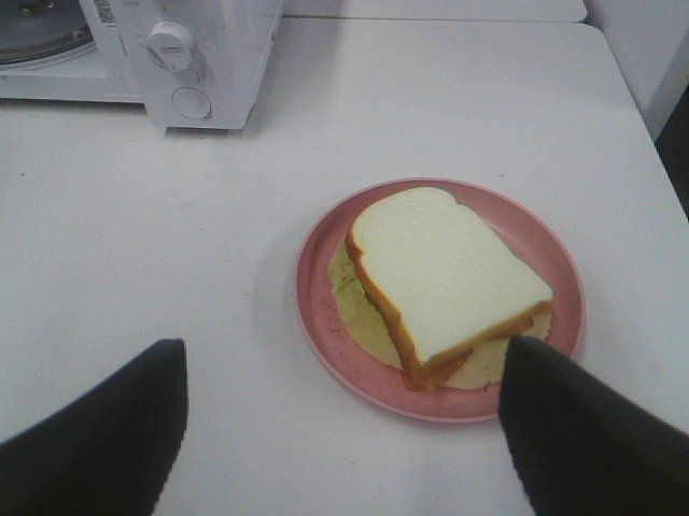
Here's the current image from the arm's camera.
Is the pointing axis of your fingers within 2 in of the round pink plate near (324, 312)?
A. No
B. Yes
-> A.
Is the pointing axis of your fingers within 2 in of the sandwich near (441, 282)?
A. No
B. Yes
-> A.
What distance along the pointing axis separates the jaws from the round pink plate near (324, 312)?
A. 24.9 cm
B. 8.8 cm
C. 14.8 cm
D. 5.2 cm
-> A.
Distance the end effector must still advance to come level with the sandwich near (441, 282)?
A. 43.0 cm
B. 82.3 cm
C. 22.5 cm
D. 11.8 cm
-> C.
